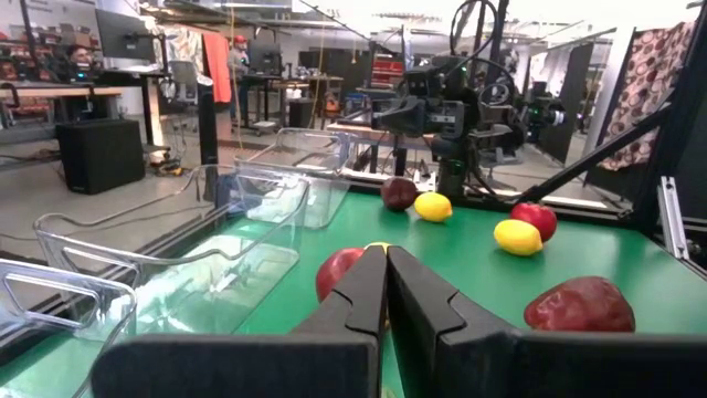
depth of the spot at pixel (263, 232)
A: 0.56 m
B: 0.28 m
A
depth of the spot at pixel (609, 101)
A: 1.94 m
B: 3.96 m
B
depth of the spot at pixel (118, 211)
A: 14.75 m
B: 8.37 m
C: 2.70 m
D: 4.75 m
C
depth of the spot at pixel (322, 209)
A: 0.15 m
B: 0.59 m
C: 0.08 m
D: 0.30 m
B
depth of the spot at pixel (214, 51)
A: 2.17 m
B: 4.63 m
B
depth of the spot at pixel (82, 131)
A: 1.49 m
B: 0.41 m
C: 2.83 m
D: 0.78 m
C
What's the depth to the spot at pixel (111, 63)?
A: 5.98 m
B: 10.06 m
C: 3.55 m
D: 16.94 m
C
